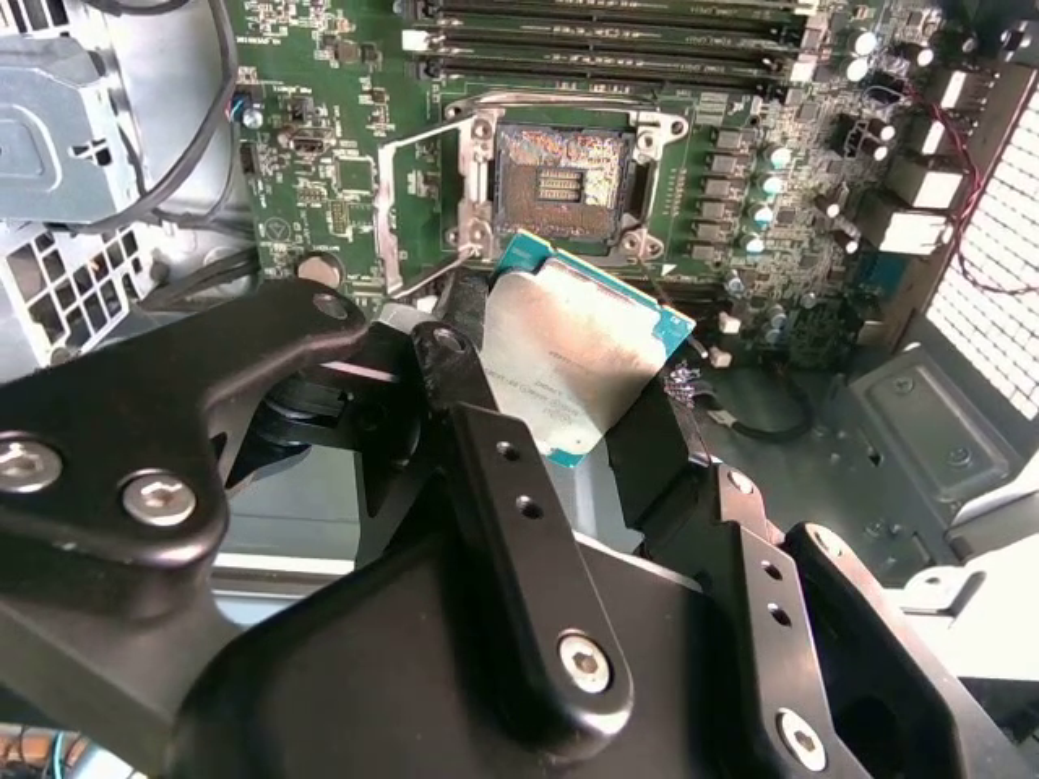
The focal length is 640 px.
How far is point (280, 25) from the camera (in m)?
0.254
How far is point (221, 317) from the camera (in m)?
0.092
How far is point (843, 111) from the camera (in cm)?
26.7
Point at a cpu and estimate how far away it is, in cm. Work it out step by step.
Pixel: (577, 344)
Opposite edges: (484, 315), (637, 397)
Span in the image = √((637 - 484)² + (397 - 315)²) = 174 px
Physical span ≈ 3.7 cm
Distance = focal length · physical span / span in the image = 640 · 3.7 / 174 = 13.6 cm
